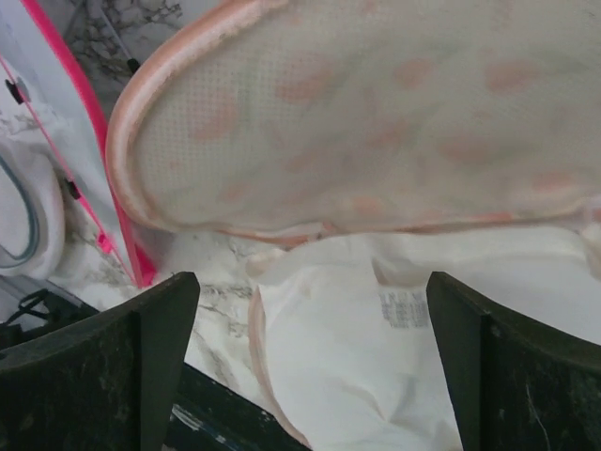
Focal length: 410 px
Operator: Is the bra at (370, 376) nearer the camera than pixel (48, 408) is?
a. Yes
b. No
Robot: b.
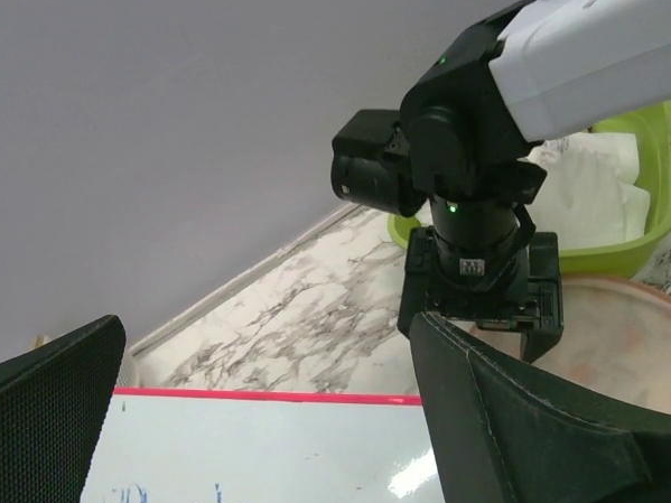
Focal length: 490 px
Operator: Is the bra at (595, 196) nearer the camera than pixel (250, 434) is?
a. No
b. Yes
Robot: a.
